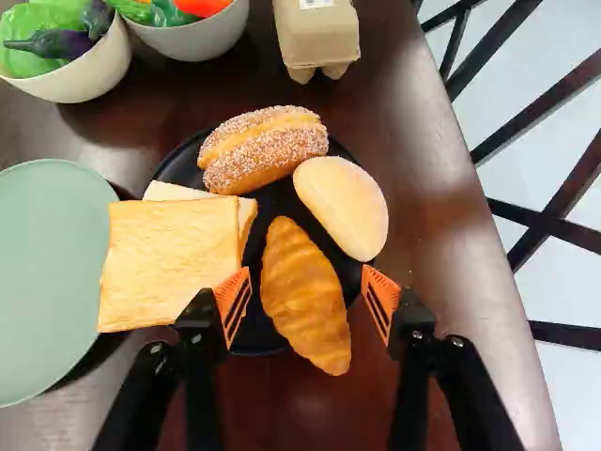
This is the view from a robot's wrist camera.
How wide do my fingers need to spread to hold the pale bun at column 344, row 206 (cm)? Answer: 6.1 cm
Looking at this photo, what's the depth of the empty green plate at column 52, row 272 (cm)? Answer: 22.5 cm
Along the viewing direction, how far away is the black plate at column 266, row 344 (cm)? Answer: 20.5 cm
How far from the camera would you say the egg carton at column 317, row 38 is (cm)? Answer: 25.1 cm
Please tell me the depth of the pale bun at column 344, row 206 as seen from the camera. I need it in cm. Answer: 19.5 cm
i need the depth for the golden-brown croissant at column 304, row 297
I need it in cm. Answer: 17.2 cm
